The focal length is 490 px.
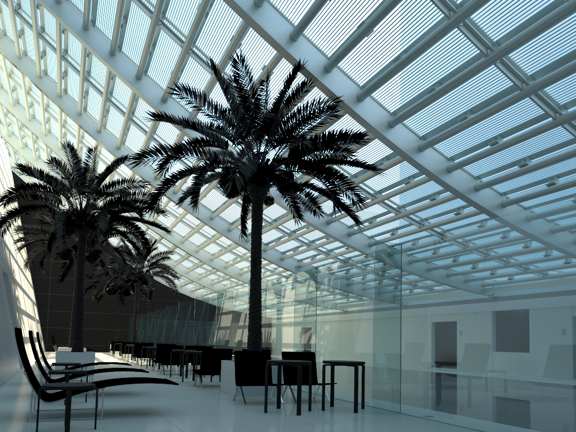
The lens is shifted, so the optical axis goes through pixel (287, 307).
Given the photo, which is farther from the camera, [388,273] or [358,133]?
[358,133]

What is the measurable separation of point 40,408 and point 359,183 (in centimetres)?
1031

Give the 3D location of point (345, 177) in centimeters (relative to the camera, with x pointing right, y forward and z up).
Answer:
(129, 1095, 290)

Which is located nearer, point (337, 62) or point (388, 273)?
point (388, 273)

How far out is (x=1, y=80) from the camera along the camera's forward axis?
78.0 ft

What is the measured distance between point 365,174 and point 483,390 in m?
8.94

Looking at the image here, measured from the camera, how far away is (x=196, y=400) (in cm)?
854

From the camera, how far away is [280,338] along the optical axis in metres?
11.9

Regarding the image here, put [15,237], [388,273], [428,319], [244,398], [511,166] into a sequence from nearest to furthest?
[428,319]
[388,273]
[244,398]
[511,166]
[15,237]

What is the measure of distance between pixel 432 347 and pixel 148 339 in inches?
923

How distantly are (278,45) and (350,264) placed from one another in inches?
198

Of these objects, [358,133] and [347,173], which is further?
[347,173]

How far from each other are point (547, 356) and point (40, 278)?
37.2 m

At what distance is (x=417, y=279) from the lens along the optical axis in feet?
24.2

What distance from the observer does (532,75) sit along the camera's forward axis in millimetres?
9030

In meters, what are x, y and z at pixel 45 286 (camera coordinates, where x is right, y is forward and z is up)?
(-17.81, 35.99, 1.52)

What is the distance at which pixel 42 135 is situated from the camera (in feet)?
81.8

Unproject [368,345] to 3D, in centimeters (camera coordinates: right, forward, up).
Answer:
(139, 845, -65)

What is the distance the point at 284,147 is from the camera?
975cm

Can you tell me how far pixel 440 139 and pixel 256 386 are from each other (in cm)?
683

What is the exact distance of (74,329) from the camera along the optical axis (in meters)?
14.1

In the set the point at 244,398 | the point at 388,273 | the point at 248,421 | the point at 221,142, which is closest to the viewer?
the point at 248,421

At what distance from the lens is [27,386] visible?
10243 millimetres
